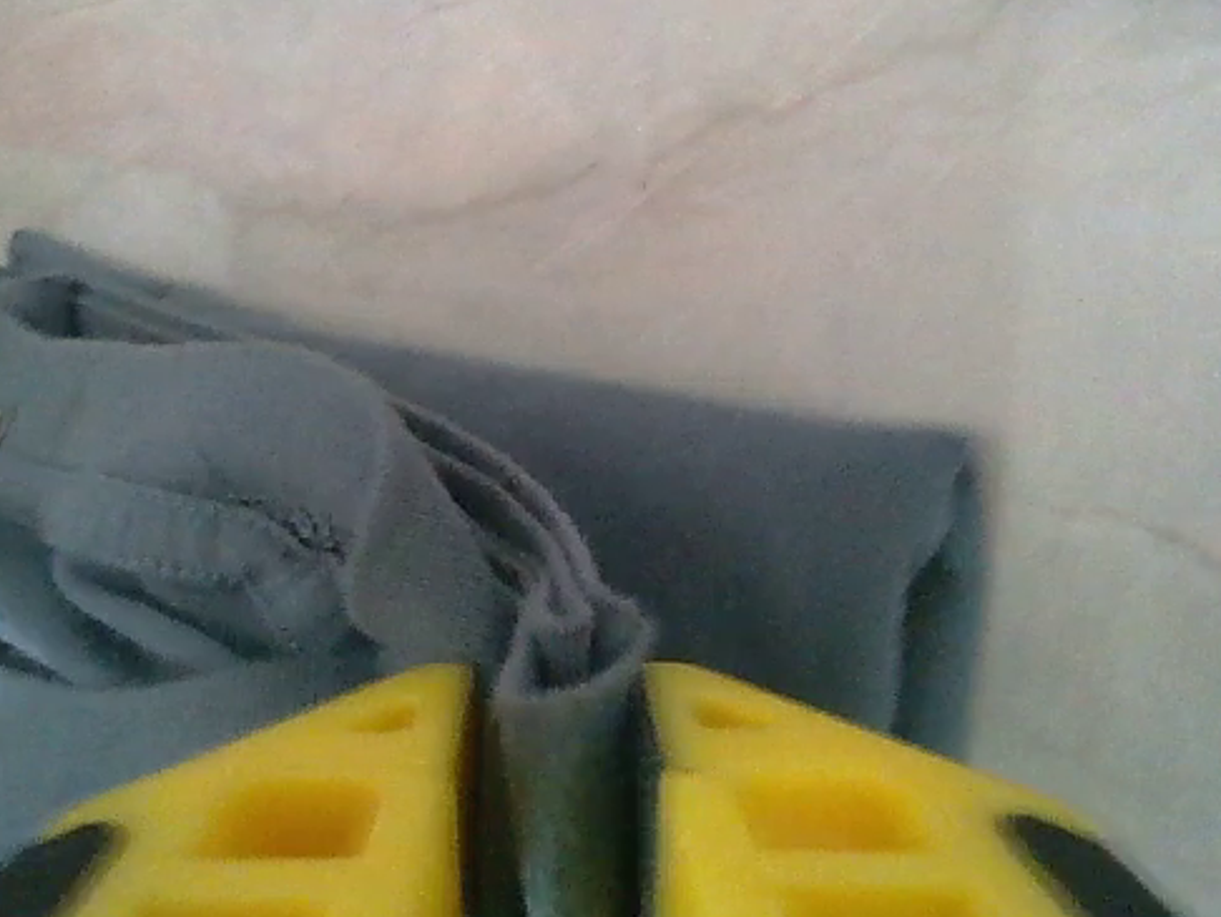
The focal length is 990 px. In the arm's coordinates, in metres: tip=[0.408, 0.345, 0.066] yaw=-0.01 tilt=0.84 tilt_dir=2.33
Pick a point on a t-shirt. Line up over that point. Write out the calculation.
T-shirt: at (752, 493)
Going straight down, the gripper lands at: (758, 645)
Offset right in the image ≈ -0.001 m
Offset up in the image ≈ 0.019 m
Image right, in the arm's axes = (cos(yaw), sin(yaw)) = (cos(-0.01), sin(-0.01)) = (1.000, -0.010)
Image up, in the arm's axes = (-sin(yaw), cos(yaw)) = (0.010, 1.000)
Move = offset right × image right + offset up × image up = -0.001 × (1.000, -0.010) + 0.019 × (0.010, 1.000) = (-0.001, 0.019) m
Goal = tip + move = (0.408, 0.345) + (-0.001, 0.019) = (0.407, 0.364) m
Distance to move = √((-0.001)² + 0.019²) = 0.019 m
Already lined up (within 0.02 m)? 0.019 < 0.02, so yes
